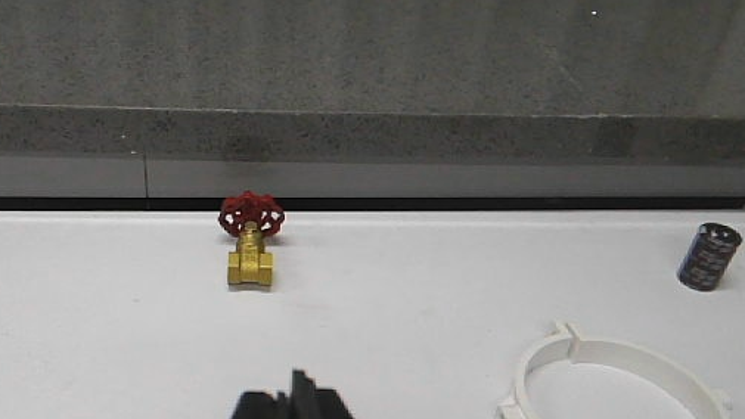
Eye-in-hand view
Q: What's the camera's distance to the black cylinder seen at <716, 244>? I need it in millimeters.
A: around 527 mm
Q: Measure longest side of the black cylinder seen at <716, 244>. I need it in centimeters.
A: around 5.2 cm
